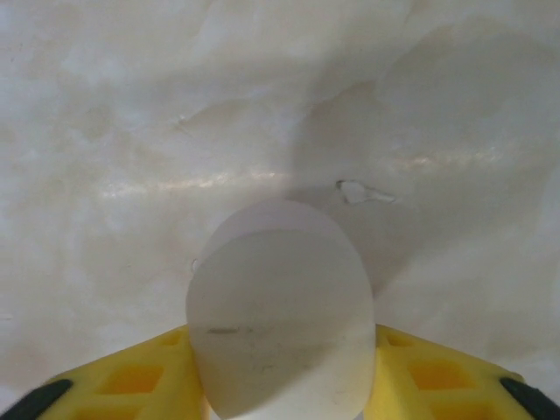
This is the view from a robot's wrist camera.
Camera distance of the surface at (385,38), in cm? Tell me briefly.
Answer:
9.2 cm, roughly.
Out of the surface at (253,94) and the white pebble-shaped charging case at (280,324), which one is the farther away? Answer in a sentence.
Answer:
The more distant is the surface at (253,94).
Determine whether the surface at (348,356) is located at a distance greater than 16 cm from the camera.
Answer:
no
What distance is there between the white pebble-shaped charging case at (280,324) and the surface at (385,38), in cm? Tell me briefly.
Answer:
roughly 7.9 cm
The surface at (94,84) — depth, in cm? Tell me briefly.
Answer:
10.2 cm from the camera.
